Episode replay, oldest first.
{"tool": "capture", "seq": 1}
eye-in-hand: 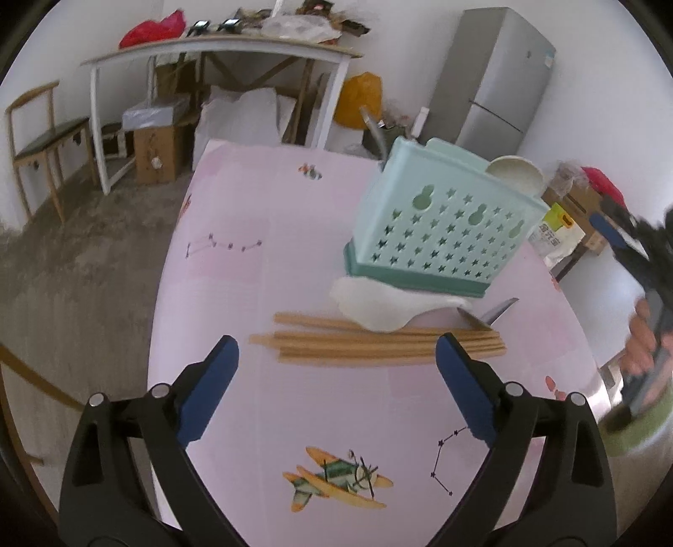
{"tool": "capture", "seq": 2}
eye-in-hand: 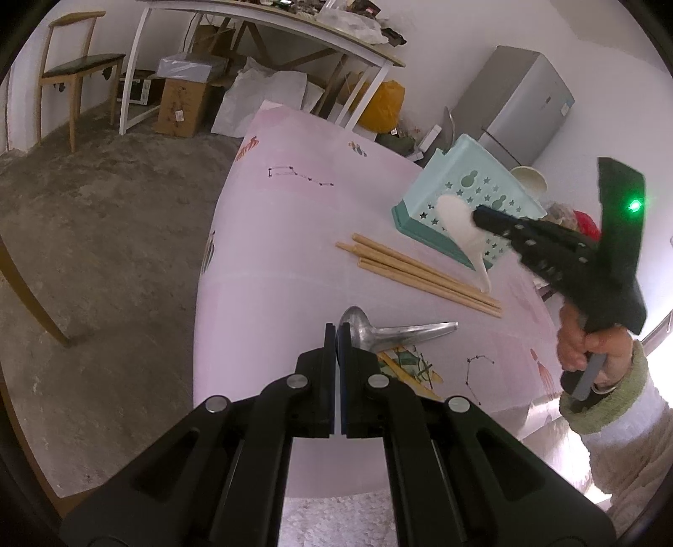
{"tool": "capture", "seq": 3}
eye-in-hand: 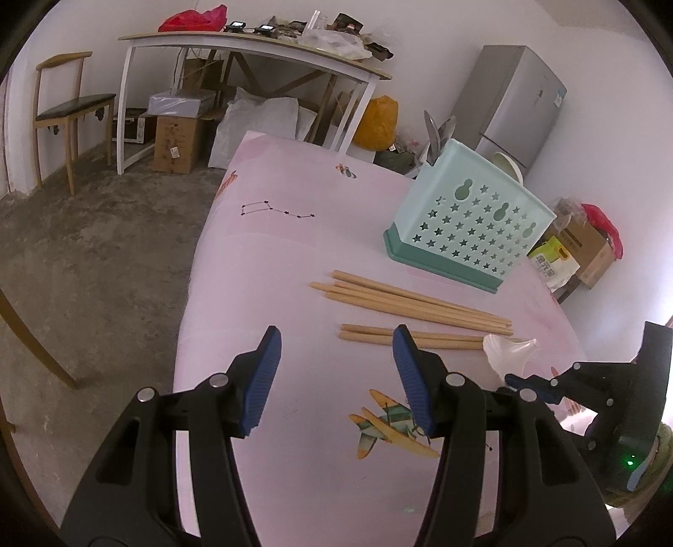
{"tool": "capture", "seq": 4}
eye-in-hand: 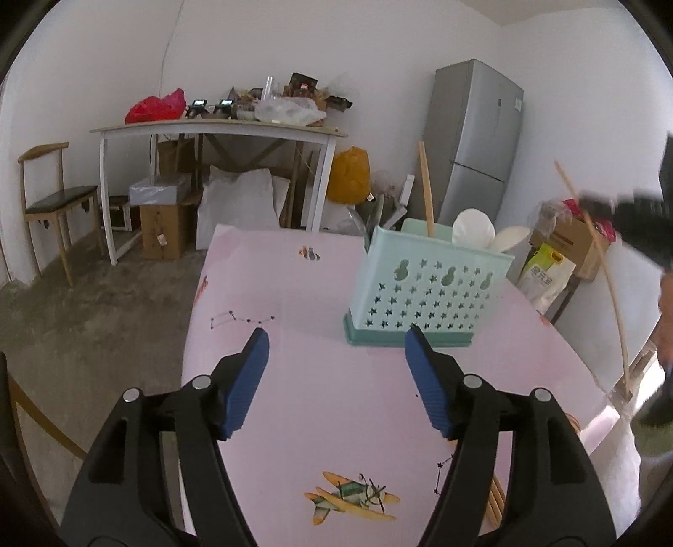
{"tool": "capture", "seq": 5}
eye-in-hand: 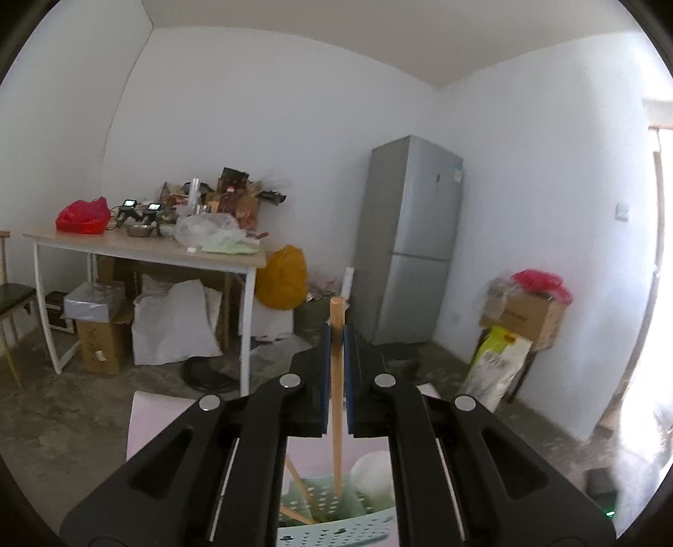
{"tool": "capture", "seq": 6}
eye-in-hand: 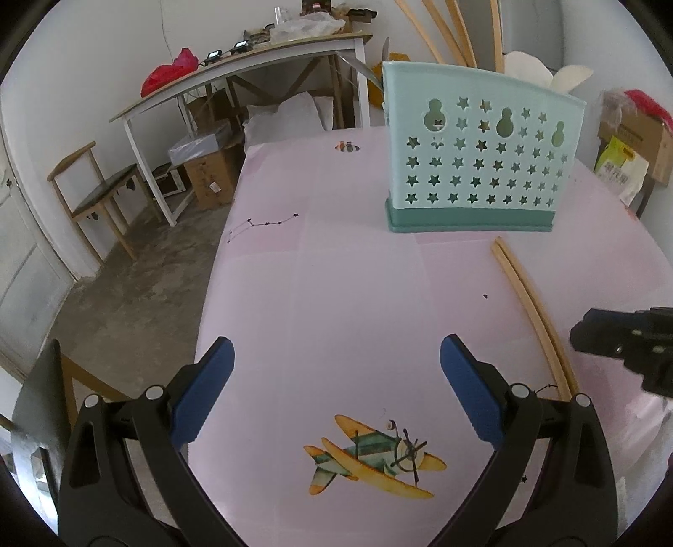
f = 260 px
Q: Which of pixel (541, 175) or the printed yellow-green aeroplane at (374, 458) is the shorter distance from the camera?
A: the printed yellow-green aeroplane at (374, 458)
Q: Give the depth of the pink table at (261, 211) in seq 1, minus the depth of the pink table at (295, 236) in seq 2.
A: 0.081 m
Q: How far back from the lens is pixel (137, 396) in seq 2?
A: 0.383 m
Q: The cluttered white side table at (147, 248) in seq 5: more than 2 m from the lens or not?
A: no
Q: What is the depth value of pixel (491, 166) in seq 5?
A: 1.862 m
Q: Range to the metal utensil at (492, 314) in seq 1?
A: 0.275 m
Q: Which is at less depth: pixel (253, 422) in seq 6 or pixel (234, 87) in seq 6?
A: pixel (253, 422) in seq 6
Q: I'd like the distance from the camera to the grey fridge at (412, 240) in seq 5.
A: 1.918 m
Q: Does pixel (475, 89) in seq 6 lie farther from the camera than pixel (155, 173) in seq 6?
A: no
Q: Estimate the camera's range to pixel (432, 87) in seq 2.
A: 1.726 m
